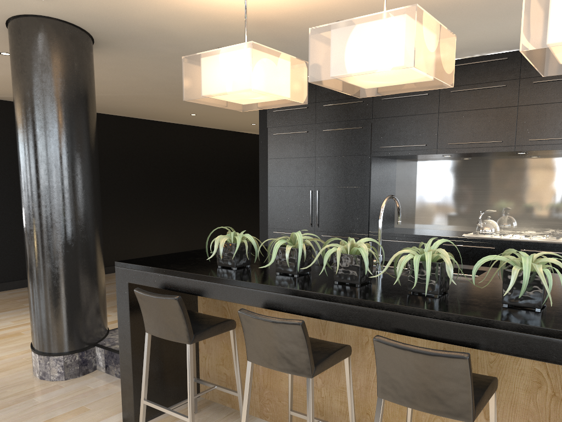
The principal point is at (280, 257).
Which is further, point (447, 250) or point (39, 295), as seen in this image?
point (447, 250)

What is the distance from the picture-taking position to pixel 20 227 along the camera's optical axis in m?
7.24

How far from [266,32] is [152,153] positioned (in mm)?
5695

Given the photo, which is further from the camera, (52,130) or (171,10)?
(52,130)

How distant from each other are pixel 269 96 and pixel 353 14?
3.44ft

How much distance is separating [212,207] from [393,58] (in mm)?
8557

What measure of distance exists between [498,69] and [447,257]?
3.24 m

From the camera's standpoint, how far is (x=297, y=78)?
293 centimetres

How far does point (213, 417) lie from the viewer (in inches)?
128

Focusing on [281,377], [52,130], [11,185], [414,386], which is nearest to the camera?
[414,386]

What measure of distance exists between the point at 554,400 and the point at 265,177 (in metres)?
4.55

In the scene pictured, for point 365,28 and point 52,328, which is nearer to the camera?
point 365,28

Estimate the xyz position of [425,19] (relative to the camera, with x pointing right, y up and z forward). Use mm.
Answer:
(635, 1044, 2129)

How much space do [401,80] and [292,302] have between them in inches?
50.2

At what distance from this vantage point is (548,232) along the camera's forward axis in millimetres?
4943

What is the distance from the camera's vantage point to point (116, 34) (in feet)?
12.8

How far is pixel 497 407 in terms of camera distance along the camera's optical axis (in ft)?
7.59

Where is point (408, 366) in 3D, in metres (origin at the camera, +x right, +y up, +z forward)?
(0.48, -0.41, 1.83)

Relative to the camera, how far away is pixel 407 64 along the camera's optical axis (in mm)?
2094

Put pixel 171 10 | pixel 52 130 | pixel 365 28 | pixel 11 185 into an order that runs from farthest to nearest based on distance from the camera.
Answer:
pixel 11 185 → pixel 52 130 → pixel 171 10 → pixel 365 28

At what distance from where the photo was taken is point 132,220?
29.0ft

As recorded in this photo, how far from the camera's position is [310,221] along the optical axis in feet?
19.1

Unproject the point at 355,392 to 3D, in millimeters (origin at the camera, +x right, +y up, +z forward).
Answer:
(426, -772, 2773)
